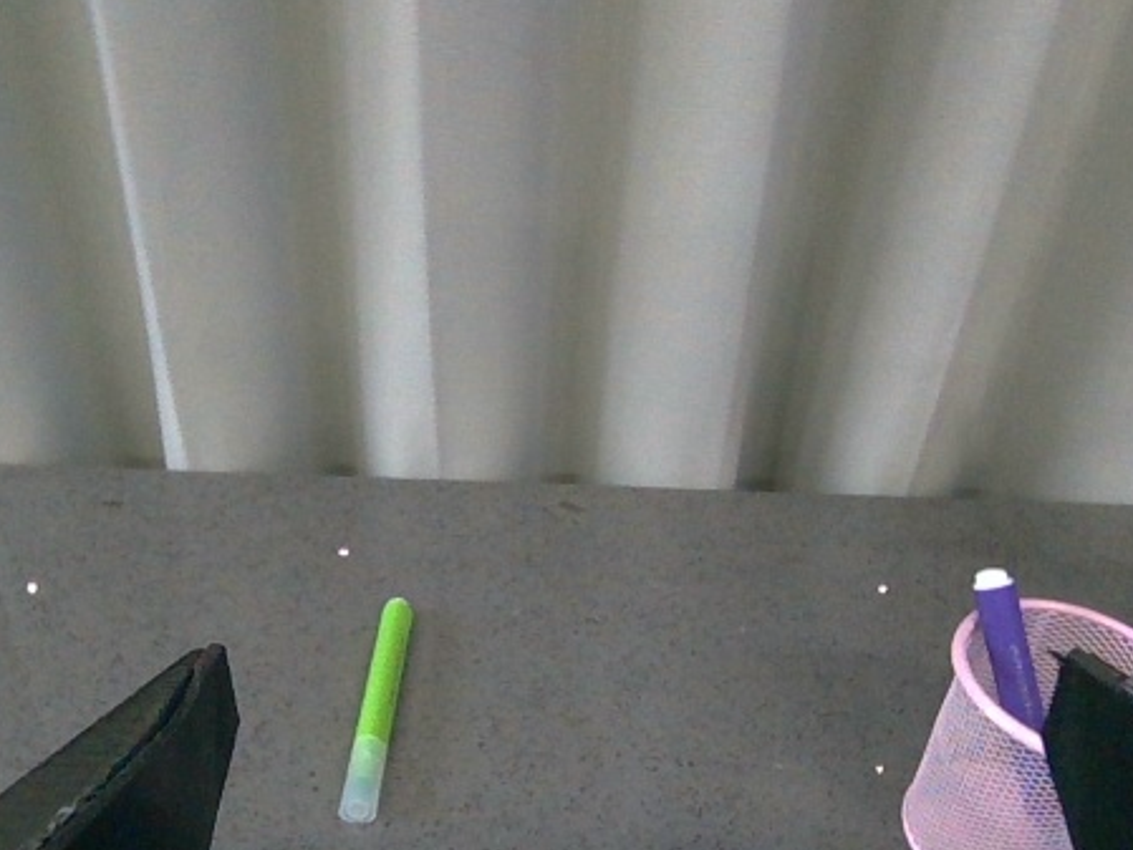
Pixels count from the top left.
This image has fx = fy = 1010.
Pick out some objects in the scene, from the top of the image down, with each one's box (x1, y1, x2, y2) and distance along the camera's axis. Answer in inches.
- purple marker: [974, 568, 1045, 731]; 15.3 in
- green marker: [338, 598, 414, 825]; 16.7 in

